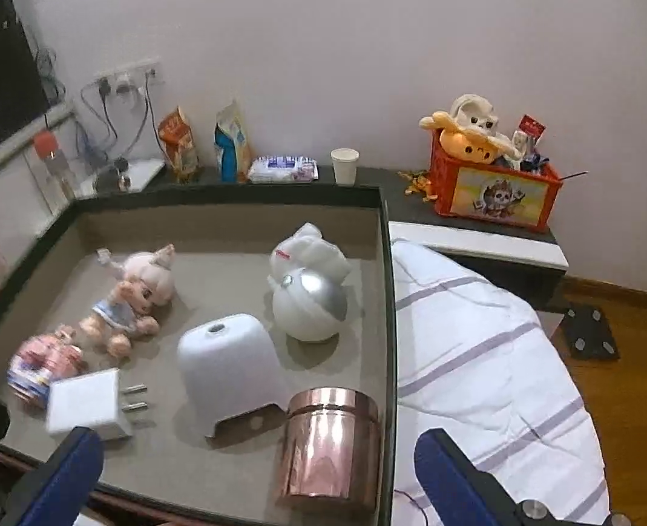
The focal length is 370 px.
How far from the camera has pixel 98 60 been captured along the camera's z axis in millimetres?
912

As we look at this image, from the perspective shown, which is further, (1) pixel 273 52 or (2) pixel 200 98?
(2) pixel 200 98

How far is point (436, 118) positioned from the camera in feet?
2.593

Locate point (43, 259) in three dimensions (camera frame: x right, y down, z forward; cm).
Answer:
(-23.6, -1.2, 25.4)

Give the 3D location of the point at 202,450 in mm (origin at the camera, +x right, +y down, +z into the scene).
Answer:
(-64, 102, 178)

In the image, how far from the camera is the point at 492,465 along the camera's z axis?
6.75 inches

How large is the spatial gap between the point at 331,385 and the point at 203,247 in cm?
16.9

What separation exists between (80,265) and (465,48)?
1.029 metres

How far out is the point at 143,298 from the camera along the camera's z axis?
227 millimetres

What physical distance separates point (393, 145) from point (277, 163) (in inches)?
13.68

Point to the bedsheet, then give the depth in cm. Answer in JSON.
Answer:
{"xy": [492, 371], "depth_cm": 21.9}

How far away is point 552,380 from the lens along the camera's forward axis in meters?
0.212

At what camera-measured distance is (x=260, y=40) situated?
898mm

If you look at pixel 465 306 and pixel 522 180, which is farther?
pixel 522 180

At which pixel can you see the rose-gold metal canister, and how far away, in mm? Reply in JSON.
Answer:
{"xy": [332, 443], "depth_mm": 144}

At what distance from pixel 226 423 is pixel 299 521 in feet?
0.233

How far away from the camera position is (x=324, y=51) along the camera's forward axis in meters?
0.913

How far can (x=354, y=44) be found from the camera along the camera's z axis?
891 millimetres

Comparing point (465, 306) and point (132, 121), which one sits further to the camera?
point (132, 121)
